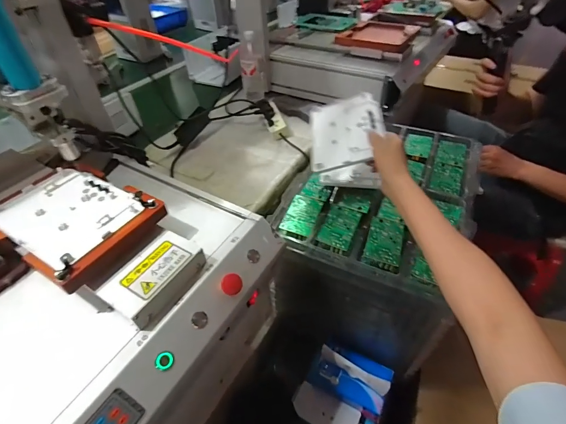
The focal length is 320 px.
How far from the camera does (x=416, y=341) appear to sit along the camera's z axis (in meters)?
0.597

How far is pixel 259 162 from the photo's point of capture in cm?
86.2

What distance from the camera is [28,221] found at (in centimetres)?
43.0

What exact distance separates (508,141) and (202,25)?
1.652 metres

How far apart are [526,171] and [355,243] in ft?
1.999

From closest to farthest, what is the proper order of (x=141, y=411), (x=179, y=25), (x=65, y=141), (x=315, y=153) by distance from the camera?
(x=141, y=411), (x=65, y=141), (x=315, y=153), (x=179, y=25)

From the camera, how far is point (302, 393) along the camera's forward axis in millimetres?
678

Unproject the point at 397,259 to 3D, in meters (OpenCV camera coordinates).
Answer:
(0.199, 0.082, 0.551)

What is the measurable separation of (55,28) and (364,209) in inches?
24.33

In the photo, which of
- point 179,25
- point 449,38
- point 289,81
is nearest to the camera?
point 289,81

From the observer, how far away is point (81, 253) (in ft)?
1.262

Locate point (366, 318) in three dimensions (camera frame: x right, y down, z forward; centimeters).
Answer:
(17.2, 21.9, 65.0)

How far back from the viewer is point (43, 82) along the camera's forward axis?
1.310 ft

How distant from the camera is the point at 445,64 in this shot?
4.677 ft

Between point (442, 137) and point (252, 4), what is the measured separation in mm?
650

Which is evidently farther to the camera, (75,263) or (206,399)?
(206,399)

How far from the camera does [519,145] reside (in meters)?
1.000

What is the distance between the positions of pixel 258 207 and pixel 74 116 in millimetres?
429

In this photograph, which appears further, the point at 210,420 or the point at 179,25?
the point at 179,25

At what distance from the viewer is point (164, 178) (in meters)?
0.594

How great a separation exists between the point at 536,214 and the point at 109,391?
43.20 inches

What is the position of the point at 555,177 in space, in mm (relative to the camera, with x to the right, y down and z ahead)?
(701, -89, 811)
